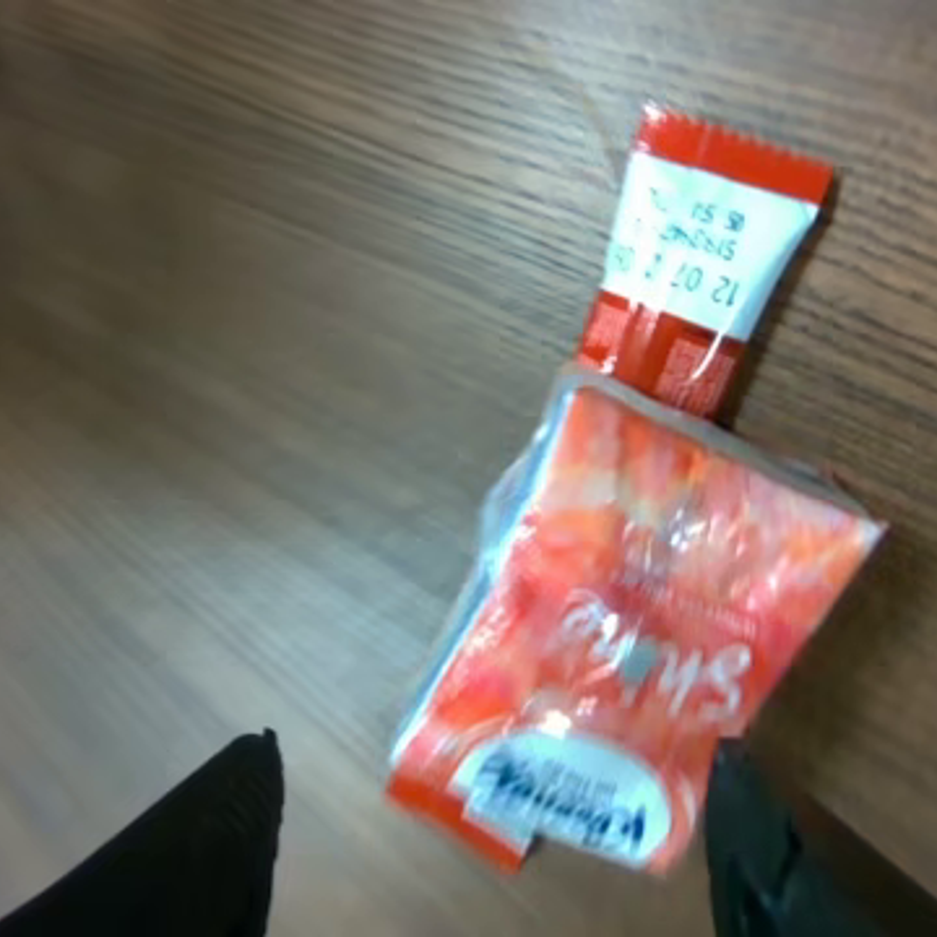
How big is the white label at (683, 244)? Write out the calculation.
True size: about 2.9 cm
Opposite edges: (616, 224), (778, 272)
Apparent size = sqrt((778 - 616)^2 + (272 - 224)^2) = 169 px
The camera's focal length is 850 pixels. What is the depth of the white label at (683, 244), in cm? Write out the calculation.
Distance from the camera = focal length * true size / apparent size = 850 * 2.9 / 169 = 14.6 cm
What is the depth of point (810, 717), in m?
0.151
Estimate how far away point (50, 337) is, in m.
0.255
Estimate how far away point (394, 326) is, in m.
0.190
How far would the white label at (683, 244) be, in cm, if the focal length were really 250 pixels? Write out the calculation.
Distance from the camera = focal length * true size / apparent size = 250 * 2.9 / 169 = 4.3 cm
